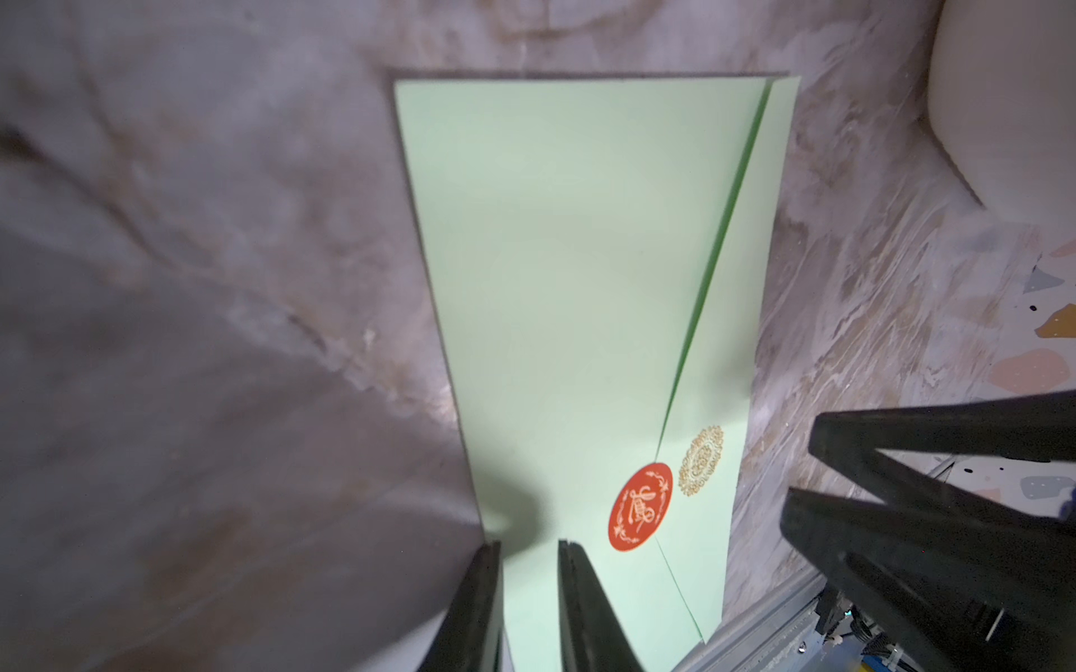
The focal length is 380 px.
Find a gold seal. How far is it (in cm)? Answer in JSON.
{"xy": [704, 453], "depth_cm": 13.7}
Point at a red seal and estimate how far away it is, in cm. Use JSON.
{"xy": [640, 507], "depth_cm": 12.5}
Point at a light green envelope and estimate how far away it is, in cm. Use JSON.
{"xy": [580, 187], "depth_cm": 7.8}
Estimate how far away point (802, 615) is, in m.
0.29
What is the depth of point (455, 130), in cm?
6.3
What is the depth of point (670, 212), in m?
0.09
